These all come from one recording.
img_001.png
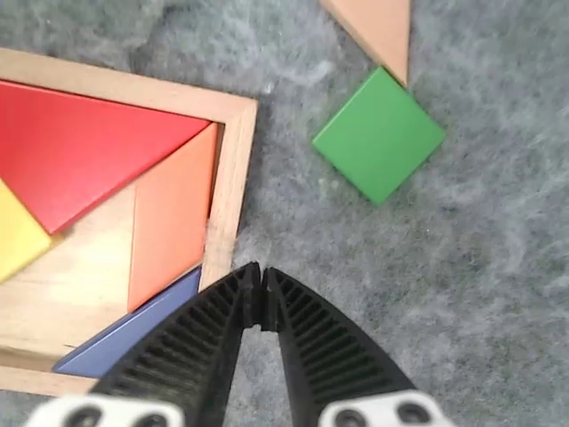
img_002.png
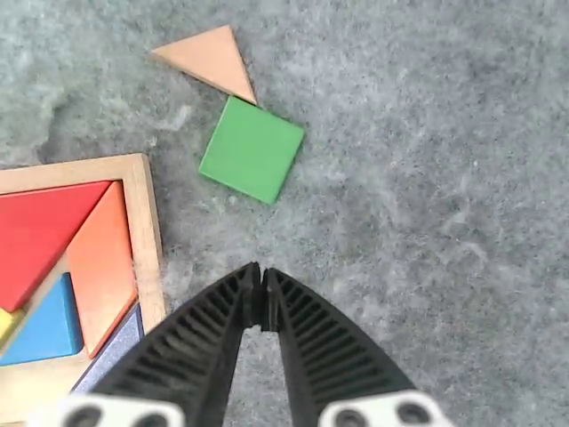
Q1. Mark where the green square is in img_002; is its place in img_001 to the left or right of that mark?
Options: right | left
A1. right

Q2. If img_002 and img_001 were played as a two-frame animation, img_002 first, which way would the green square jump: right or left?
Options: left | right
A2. right

